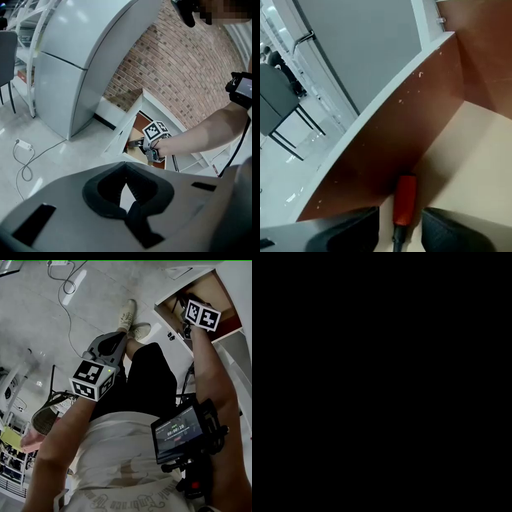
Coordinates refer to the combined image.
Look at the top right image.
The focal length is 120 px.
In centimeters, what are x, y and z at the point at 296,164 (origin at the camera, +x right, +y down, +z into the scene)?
(-99.0, 38.5, 118.7)

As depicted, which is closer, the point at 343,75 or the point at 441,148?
the point at 441,148

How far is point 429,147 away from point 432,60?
0.098 m

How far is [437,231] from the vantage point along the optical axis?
0.059m

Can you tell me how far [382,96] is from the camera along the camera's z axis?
9.0 cm

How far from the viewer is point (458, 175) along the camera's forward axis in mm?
115

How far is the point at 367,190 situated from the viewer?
4.47 inches

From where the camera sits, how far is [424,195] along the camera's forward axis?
0.396 feet

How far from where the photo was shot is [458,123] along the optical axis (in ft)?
0.482

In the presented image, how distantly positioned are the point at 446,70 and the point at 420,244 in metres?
0.180

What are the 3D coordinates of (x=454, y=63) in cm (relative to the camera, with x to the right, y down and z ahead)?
(6.7, -6.6, 11.2)

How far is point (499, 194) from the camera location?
83 mm

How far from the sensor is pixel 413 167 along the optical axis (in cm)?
14.5

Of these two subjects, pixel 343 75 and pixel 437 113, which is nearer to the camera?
pixel 437 113

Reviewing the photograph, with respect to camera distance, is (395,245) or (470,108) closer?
(395,245)

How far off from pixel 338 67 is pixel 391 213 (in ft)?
1.434

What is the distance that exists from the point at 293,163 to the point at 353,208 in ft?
5.034
